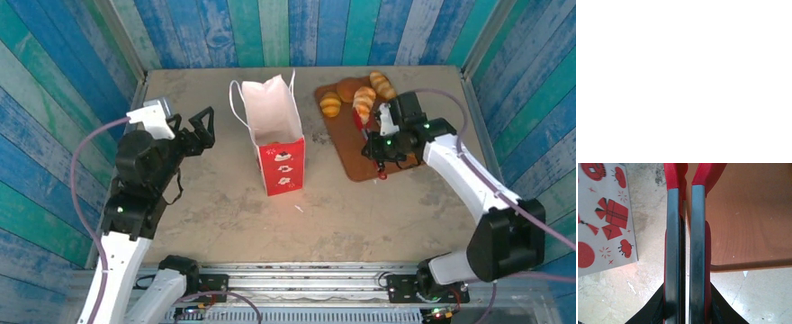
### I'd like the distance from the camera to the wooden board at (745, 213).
0.198 m.

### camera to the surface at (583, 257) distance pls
0.187 m.

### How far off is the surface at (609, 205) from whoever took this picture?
0.236 m.

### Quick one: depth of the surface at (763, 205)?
0.188 m.

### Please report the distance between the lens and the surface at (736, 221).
0.203 m.

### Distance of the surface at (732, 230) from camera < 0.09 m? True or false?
False.

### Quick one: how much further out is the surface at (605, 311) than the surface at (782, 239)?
0.153 m.

